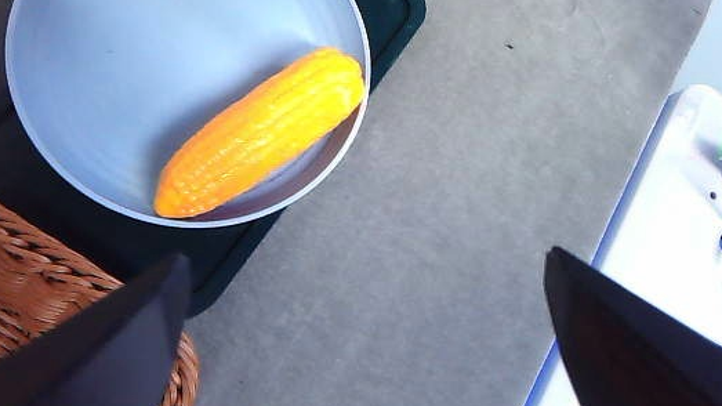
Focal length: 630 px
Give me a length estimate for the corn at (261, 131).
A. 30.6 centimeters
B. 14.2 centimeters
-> B
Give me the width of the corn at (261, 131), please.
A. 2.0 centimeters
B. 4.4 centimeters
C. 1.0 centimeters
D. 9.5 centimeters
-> B
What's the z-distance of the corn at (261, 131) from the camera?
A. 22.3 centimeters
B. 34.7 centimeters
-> B
